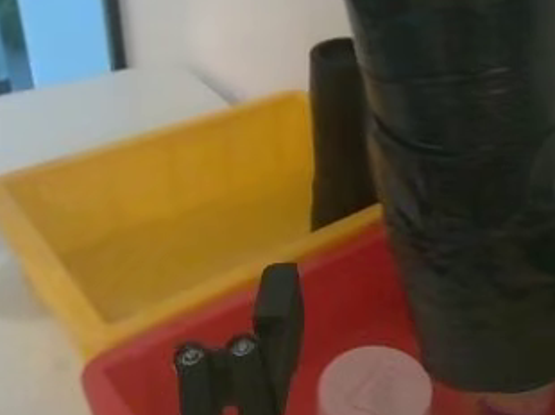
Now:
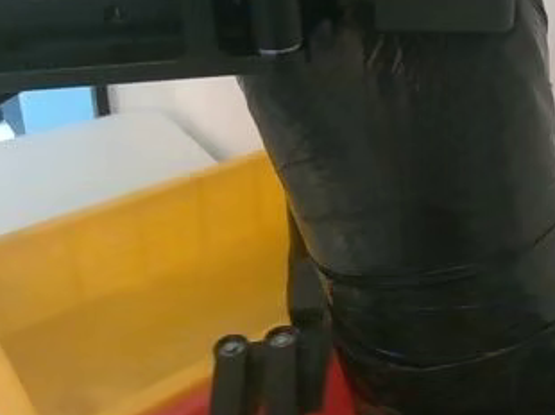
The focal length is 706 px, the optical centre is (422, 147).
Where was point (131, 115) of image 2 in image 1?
[148, 67]
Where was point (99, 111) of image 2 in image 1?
[116, 65]
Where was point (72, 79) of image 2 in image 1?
out of view
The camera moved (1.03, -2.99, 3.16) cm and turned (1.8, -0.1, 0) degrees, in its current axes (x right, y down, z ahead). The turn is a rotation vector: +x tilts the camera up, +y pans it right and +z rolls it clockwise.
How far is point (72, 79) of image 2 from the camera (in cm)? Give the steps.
Match in image 1: out of view, so can't triangulate
Depth: about 7.9 cm
